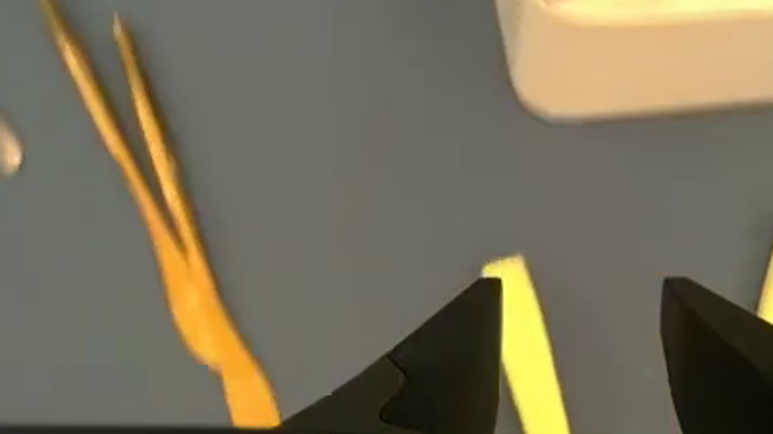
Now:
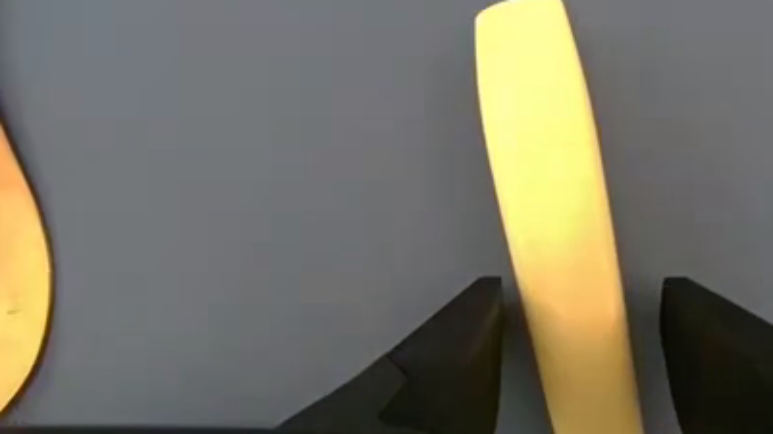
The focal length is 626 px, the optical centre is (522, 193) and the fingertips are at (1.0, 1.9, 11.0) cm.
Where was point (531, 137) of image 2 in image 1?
[523, 355]
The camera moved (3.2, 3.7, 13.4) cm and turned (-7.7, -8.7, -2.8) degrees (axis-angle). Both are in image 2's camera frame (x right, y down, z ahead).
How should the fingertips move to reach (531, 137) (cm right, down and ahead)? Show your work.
In image 1: (523, 355)
Lens distortion: small
With the camera's turn undone = (523, 355) rotated by (7.7, 8.7, 2.8) degrees = (612, 271)
Parallax in y = 271 − 137 = 134 px
Pixels from centre = 271 − 193 = 78 px
Depth = (focal length × move down − pixels from centre × move ahead) ÷ parallax = (626 × 3.7 − 78 × 13.4) ÷ 134 = (2316.2 − 1045.2) ÷ 134 = 1271 ÷ 134 = 9.5 cm
Right of the camera = (x − centre x) × depth ÷ focal length = (531 − 522) × 9.5 ÷ 626 = 0.1 cm
Down from the camera = (y − centre y) × depth ÷ focal length = (137 − 193) × 9.5 ÷ 626 = -0.8 cm
From the fingertips = (right, down, depth) − fingertips = (0.1, -0.8, 9.5) − (1.0, 1.9, 11.0) = (-0.9, -2.7, -1.5) cm
Between the fingers? no
